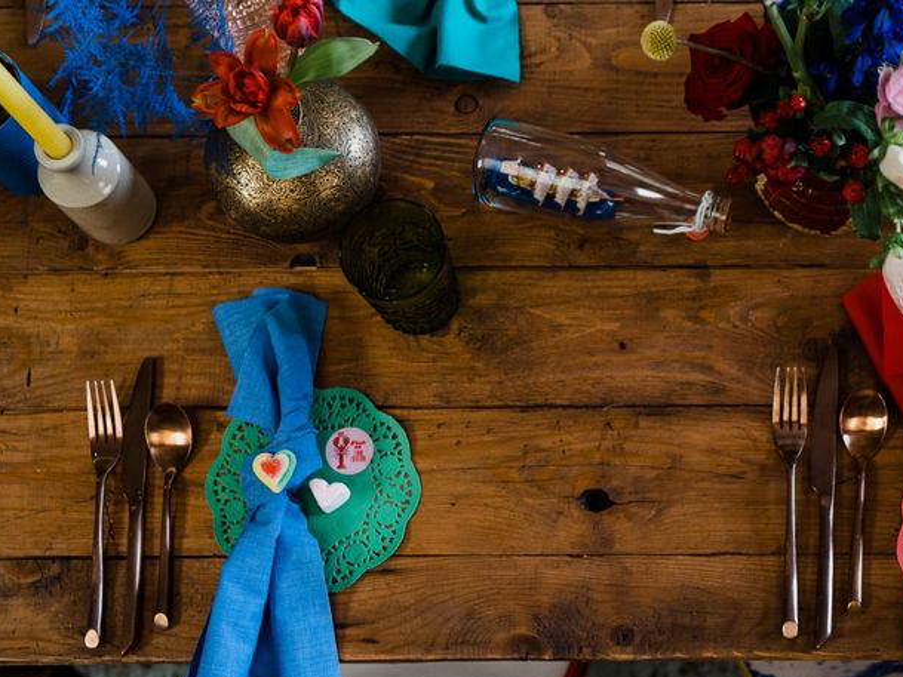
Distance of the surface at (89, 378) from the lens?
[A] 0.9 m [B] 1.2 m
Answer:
[B]
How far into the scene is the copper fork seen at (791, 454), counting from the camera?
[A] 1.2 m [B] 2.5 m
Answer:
[A]
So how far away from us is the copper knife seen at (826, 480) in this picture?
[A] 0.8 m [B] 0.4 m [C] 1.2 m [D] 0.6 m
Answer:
[C]
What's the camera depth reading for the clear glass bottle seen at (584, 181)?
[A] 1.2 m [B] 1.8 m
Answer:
[A]
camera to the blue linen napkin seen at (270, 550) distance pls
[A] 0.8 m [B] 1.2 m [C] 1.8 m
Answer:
[B]
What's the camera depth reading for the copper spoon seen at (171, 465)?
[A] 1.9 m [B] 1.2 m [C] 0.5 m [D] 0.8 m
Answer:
[B]
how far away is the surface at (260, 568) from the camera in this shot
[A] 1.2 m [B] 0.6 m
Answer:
[A]
